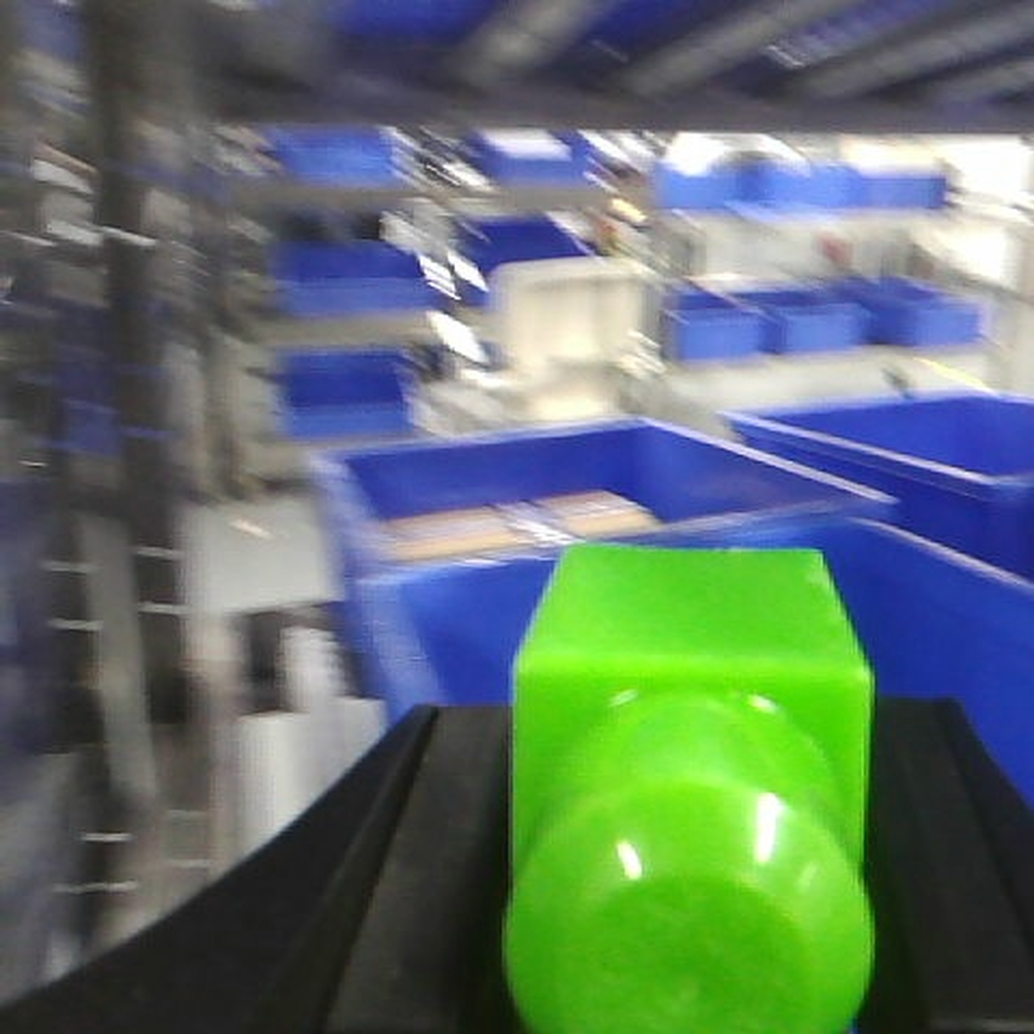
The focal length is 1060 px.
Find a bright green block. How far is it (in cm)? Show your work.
Location: (692, 711)
Edges: (513, 789), (864, 789)
Apparent size = 864 − 513 = 351 px
Actual size ≈ 3.2 cm
Depth = focal length × actual size ÷ apparent size = 1060 × 3.2 ÷ 351 = 9.7 cm
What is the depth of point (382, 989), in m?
0.080
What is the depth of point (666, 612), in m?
0.106
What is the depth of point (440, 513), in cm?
106.7
